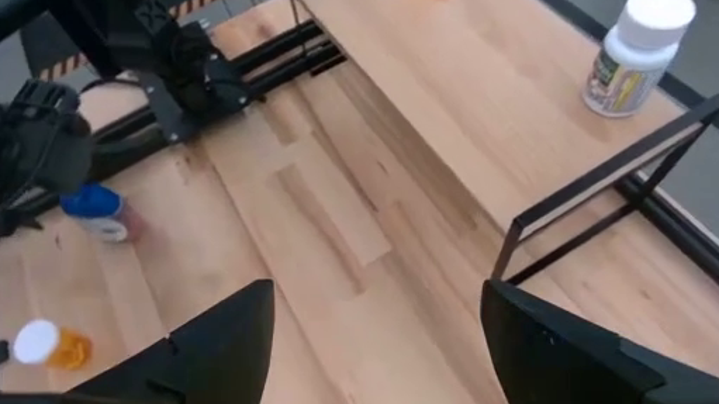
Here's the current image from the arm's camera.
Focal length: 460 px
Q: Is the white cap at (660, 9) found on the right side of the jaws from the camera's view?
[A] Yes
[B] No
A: A
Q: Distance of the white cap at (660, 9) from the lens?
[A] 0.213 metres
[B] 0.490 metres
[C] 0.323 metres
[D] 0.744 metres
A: C
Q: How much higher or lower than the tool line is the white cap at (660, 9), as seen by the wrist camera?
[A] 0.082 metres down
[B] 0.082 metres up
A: B
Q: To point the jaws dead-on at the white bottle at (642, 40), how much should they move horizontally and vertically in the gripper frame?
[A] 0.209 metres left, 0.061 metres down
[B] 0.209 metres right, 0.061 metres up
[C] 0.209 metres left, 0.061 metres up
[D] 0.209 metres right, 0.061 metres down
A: B
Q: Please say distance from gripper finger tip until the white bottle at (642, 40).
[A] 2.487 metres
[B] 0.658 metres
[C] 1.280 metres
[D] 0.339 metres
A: D
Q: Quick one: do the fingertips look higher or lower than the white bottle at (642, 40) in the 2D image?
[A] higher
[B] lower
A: B
